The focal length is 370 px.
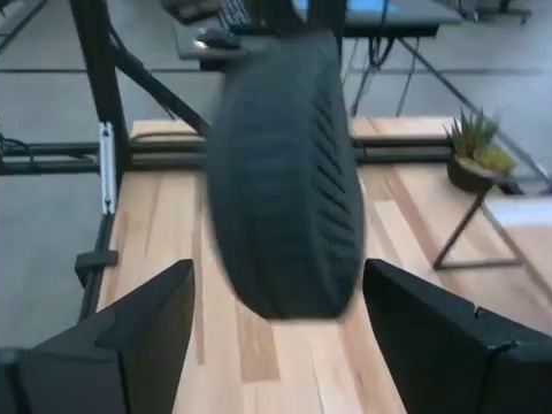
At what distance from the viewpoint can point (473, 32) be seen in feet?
13.107

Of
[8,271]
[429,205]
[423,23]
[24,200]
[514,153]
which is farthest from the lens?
[514,153]

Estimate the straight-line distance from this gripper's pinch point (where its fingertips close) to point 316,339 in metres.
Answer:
0.413

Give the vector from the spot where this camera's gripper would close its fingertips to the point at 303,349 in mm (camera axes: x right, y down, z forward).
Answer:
(32, 162, 369)

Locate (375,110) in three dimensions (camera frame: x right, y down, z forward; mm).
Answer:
(700, -683, 2719)

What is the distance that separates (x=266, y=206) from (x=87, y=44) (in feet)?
1.850

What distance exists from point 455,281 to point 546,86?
11.164ft

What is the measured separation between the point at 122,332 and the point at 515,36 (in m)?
4.963

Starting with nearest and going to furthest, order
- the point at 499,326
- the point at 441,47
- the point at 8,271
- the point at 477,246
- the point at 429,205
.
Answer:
the point at 499,326 < the point at 477,246 < the point at 429,205 < the point at 8,271 < the point at 441,47

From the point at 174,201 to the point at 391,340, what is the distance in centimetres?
59.0

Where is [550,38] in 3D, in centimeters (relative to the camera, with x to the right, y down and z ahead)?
(276.6, -170.8, 400.0)

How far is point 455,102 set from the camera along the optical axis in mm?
2858

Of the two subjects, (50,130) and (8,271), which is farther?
(50,130)

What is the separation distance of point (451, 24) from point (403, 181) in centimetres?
62.6

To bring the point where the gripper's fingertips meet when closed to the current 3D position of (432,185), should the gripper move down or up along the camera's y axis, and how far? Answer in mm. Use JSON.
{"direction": "up", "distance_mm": 60}

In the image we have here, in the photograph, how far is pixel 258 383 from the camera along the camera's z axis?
0.439 m

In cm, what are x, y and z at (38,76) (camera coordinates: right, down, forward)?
(-180.6, -99.4, 267.7)

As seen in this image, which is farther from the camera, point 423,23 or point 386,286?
point 423,23

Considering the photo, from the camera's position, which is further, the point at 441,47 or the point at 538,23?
the point at 538,23

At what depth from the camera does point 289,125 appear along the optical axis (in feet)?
0.247

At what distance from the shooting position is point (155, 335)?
7.1 cm

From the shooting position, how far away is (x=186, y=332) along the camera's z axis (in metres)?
0.093

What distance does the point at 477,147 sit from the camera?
0.712m

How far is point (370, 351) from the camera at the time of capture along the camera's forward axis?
487 millimetres

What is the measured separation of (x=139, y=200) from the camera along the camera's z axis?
0.636 metres

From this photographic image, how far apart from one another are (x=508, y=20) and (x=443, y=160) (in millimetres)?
4636

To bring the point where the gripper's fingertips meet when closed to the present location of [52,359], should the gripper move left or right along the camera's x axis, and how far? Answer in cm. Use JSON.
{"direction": "left", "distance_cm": 2.6}
